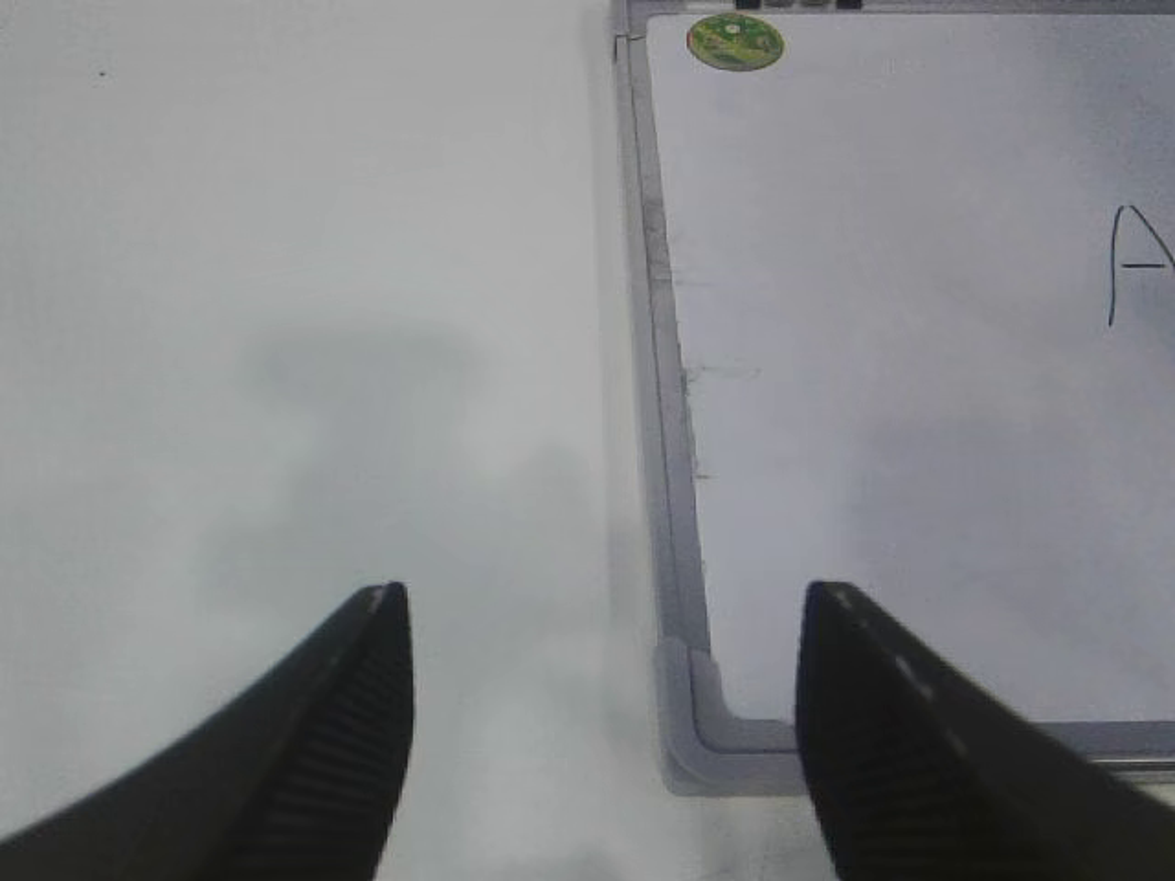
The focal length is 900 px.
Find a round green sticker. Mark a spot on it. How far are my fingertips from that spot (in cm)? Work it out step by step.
Where the fingertips would meet: at (605, 647), depth ≈ 12.0 cm
Round green sticker: at (731, 41), depth ≈ 47.5 cm
Ahead = object depth − fingertip depth = 47.5 − 12.0 = 35.5 cm
Right of the fingertips ≈ 7.3 cm
Down from the fingertips ≈ -22.4 cm
Straight-line distance = √(ahead² + right² + down²) = √(35.5² + 7.3² + (-22.4)²) = 42.6 cm
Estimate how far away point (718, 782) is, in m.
0.25
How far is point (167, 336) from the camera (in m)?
0.36
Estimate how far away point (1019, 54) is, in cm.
47.1
